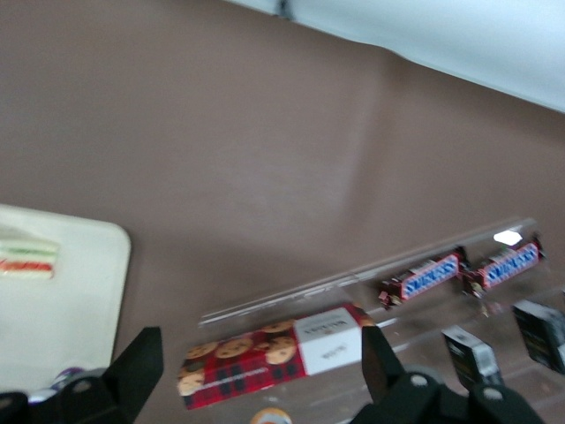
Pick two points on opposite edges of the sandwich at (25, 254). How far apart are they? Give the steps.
Physical size ≈ 6.5 cm
Edges: (19, 278), (31, 233)
Size in the image = √((31 − 19)² + (278 − 233)²) = 47 px
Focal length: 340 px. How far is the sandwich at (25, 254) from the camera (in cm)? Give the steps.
Depth = focal length × physical size / size in the image = 340 × 6.5 / 47 = 47.0 cm
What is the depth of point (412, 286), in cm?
46.8
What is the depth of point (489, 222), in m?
0.525
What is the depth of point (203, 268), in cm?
49.3
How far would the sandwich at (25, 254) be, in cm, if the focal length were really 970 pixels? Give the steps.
Depth = focal length × physical size / size in the image = 970 × 6.5 / 47 = 134.1 cm
